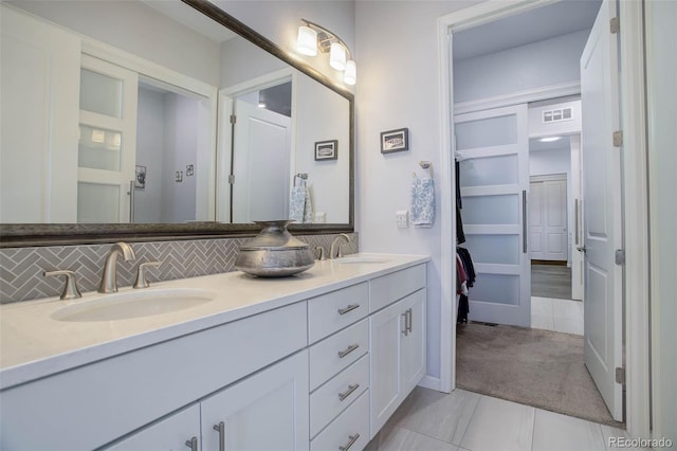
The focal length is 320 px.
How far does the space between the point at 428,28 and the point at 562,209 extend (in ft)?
22.9

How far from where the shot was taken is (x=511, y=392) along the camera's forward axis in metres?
1.96

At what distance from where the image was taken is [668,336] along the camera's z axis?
4.66ft

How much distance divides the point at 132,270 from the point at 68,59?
2.22 feet

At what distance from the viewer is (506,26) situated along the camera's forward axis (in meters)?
2.96

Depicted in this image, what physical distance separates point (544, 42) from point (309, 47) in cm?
267

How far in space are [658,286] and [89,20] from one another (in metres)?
2.45

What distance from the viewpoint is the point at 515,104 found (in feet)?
10.7

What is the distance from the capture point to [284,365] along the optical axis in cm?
93

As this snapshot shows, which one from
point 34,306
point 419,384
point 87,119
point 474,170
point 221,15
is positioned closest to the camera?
point 34,306

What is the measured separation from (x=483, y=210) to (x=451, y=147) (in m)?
1.72

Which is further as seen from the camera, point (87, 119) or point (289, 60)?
point (289, 60)

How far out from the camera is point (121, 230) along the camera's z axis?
1092 millimetres

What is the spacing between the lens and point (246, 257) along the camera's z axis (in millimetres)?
1213

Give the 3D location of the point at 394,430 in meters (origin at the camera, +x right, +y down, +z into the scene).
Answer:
(0.28, 1.04, 1.63)

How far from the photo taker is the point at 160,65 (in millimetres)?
1219

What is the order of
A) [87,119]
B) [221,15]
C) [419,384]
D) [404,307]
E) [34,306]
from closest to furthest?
[34,306], [87,119], [221,15], [404,307], [419,384]

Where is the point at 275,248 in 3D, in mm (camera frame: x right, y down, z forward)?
(-238, 86, 1214)

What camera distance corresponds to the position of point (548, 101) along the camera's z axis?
10.4ft

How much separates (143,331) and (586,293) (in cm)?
264

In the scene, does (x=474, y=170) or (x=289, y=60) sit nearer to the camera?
(x=289, y=60)

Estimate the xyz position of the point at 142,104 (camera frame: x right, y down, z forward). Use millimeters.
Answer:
(-705, -435, 1156)

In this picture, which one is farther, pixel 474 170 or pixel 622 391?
pixel 474 170
